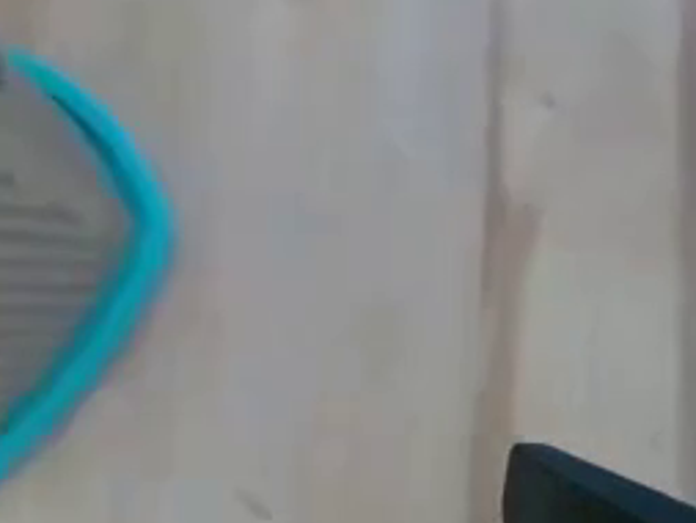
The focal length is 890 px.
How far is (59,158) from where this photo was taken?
8.19 inches

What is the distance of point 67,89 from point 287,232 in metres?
0.083

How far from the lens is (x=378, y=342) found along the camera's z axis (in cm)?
24.8

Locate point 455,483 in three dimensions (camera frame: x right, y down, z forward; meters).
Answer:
(0.026, 0.057, 0.237)

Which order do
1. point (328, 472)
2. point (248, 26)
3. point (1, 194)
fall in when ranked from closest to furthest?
point (1, 194) < point (328, 472) < point (248, 26)

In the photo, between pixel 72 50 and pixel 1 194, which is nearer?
pixel 1 194

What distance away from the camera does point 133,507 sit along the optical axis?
0.785 ft

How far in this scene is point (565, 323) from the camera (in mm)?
246

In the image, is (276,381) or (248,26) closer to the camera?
(276,381)

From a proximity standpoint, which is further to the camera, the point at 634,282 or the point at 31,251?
the point at 634,282

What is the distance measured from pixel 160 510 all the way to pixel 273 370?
5.0cm

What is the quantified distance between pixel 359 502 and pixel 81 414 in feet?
0.270

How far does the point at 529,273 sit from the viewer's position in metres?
0.250

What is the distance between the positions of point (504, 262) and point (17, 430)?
0.141m

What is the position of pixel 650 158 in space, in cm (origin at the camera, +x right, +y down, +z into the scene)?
(7.6, -2.6, 25.7)

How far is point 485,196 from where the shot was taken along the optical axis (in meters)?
0.257

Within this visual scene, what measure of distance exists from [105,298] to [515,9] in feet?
0.463

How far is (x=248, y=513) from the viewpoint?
237mm

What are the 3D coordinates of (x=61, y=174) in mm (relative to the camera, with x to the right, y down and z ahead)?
(-69, -21, 208)

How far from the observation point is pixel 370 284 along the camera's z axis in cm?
25.2

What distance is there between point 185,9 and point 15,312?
0.120 meters

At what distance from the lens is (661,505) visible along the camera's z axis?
0.309ft

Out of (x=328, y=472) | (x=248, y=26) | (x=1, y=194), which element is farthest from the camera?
(x=248, y=26)
